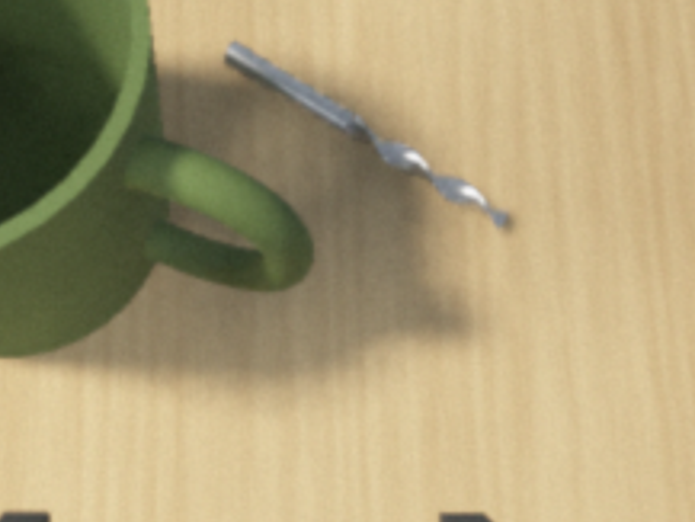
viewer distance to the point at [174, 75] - 233 millimetres.
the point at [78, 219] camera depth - 141 millimetres.
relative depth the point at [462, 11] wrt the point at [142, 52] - 112 millimetres.
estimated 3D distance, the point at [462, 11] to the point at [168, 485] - 154 millimetres.
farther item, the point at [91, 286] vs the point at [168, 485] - The point at [168, 485].
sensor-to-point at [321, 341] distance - 221 millimetres.
